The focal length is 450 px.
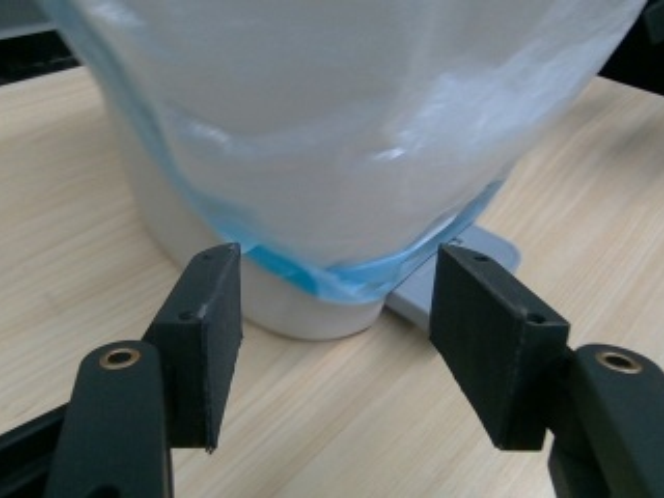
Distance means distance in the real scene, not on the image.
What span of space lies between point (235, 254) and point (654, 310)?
0.24 metres

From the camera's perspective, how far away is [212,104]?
11.8 centimetres

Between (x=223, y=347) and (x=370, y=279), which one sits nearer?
(x=223, y=347)

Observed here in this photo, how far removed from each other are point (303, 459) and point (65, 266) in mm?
164

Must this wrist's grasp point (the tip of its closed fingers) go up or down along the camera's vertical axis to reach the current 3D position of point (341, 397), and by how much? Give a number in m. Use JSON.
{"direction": "down", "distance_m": 0.056}

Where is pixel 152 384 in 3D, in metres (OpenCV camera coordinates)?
(-0.025, 0.019, 0.060)

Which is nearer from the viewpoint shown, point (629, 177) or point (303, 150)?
point (303, 150)

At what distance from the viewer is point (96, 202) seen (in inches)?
10.88

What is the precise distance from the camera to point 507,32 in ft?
0.42

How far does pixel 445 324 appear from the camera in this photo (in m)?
0.10

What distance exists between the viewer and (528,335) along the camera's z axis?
73 mm

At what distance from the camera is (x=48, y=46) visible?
1.87 meters

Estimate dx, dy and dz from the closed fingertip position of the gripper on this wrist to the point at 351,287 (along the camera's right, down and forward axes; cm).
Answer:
(0.6, 0.7, 5.8)

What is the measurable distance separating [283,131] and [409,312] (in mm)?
110

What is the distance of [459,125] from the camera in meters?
0.14

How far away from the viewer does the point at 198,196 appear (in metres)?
0.15

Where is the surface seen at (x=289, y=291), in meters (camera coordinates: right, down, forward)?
(-0.018, 0.017, 0.184)

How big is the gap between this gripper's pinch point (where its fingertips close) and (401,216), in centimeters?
4.9

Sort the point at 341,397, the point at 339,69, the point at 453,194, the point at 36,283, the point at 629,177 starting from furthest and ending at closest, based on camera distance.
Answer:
the point at 629,177
the point at 36,283
the point at 341,397
the point at 453,194
the point at 339,69

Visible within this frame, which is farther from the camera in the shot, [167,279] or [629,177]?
[629,177]

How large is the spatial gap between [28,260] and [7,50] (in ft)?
6.87

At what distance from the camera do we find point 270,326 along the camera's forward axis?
0.21m

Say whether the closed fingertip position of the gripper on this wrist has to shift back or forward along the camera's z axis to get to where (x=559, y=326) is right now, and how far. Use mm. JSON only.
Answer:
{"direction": "back", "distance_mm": 41}

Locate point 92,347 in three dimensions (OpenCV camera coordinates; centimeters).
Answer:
(-11.0, 4.5, 19.9)

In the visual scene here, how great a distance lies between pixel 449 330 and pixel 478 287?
15 millimetres

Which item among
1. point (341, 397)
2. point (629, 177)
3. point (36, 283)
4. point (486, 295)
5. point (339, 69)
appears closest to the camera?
point (486, 295)

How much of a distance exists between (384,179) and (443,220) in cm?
5.2
